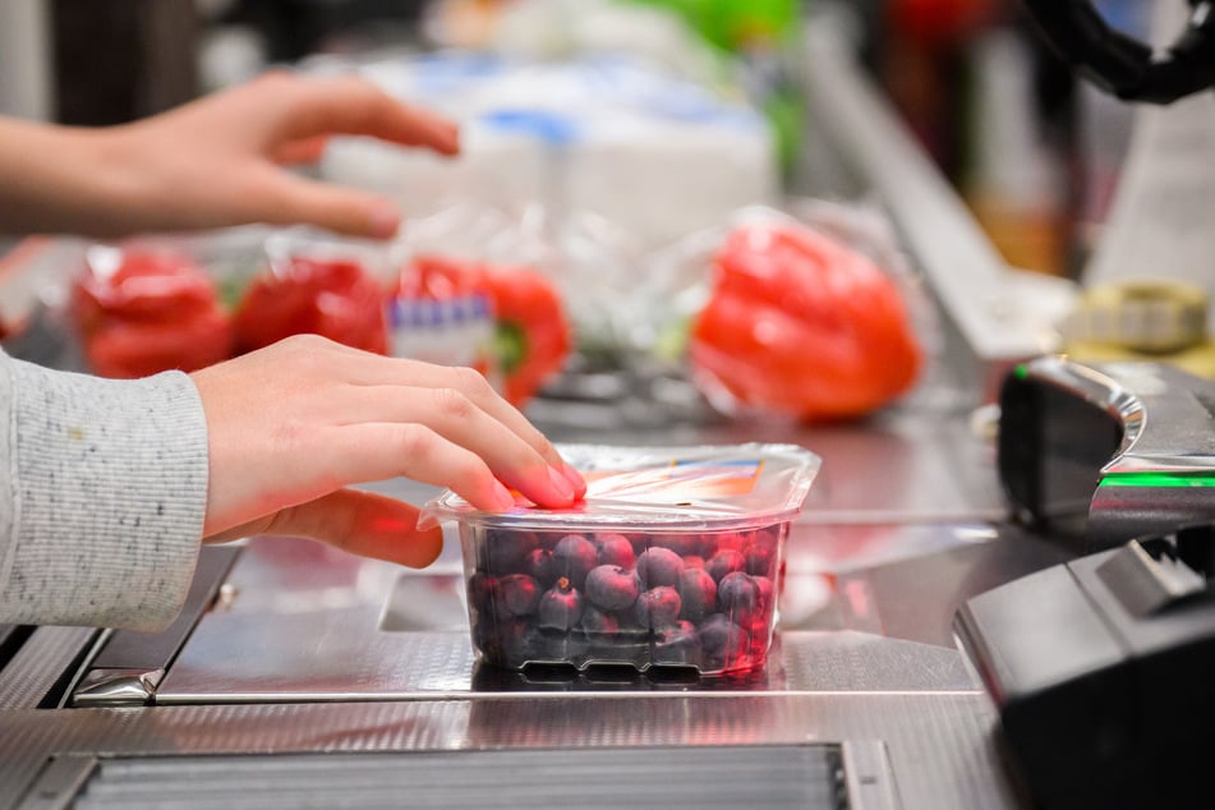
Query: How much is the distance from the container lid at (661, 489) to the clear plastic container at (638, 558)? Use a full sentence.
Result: The 3D distance between the container lid at (661, 489) and the clear plastic container at (638, 558) comes to 2.0in.
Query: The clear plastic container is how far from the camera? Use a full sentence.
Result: The camera is separated from the clear plastic container by 30.2in.
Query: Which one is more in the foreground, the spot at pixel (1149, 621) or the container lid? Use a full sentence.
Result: Between the spot at pixel (1149, 621) and the container lid, the lens is nearest to the spot at pixel (1149, 621).
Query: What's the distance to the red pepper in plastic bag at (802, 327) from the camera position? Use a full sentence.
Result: The distance between the lens and the red pepper in plastic bag at (802, 327) is 47.1in.
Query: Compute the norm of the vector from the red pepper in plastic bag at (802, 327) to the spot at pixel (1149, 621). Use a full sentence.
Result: The Euclidean distance from the red pepper in plastic bag at (802, 327) to the spot at pixel (1149, 621) measures 20.7in.
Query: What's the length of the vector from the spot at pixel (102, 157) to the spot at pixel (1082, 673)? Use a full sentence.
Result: Going straight from the spot at pixel (102, 157) to the spot at pixel (1082, 673) covers 25.2in.
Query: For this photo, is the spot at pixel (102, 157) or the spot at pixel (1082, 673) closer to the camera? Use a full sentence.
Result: For the spot at pixel (102, 157) versus the spot at pixel (1082, 673), closer to the camera is the spot at pixel (1082, 673).
